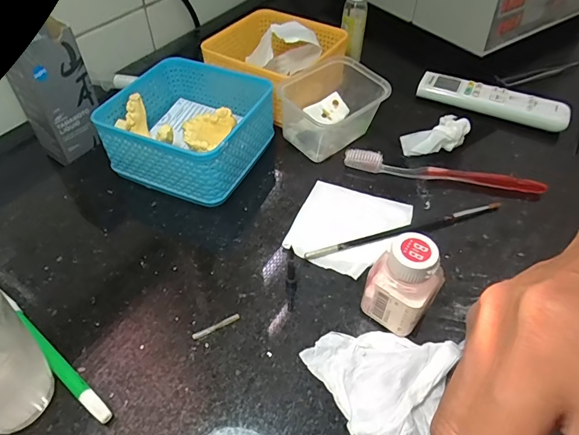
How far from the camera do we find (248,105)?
433 mm

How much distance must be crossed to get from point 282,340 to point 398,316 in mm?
83

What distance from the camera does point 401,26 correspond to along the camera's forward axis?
0.62m

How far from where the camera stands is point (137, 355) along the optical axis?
28.3 centimetres

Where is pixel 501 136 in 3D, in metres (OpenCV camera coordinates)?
(0.238, -0.091, 0.461)

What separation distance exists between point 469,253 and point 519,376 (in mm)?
245

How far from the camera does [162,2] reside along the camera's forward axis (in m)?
0.58

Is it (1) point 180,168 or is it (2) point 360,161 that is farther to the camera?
(2) point 360,161

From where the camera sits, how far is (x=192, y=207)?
376 mm

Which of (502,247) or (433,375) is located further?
(502,247)

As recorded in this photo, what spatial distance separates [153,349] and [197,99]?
0.28 meters

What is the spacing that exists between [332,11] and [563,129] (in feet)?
1.52

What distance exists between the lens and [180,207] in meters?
0.38

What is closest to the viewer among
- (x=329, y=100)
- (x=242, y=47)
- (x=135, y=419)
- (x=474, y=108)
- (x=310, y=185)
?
(x=135, y=419)

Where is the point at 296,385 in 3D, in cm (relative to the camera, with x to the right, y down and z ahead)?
(0.5, 11.1, 27.0)

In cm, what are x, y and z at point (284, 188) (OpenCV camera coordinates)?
(-0.5, -2.8, 39.2)

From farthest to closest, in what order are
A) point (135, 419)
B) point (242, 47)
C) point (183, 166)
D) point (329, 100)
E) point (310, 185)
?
point (242, 47), point (329, 100), point (310, 185), point (183, 166), point (135, 419)

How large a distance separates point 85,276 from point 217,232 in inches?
4.32

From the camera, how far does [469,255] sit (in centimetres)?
34.1

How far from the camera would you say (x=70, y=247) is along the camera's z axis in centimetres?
34.3

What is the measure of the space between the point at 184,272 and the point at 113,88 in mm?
318

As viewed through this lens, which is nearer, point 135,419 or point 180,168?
point 135,419

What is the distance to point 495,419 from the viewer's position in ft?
0.37
